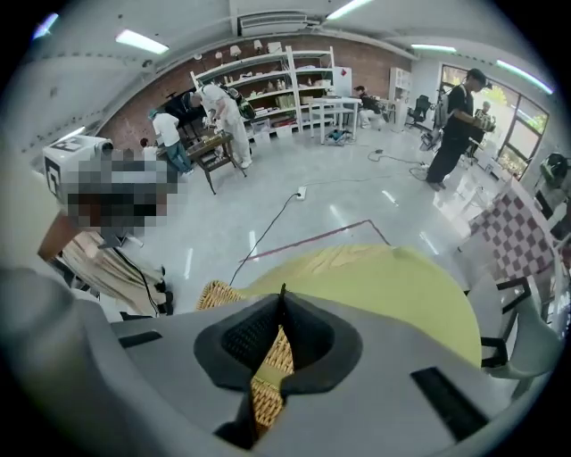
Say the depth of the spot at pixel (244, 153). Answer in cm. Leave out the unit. 207.7
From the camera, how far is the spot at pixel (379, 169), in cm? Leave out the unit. 162.5
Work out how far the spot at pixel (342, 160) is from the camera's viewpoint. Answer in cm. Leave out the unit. 188.8
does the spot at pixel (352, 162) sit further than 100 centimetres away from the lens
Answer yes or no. yes
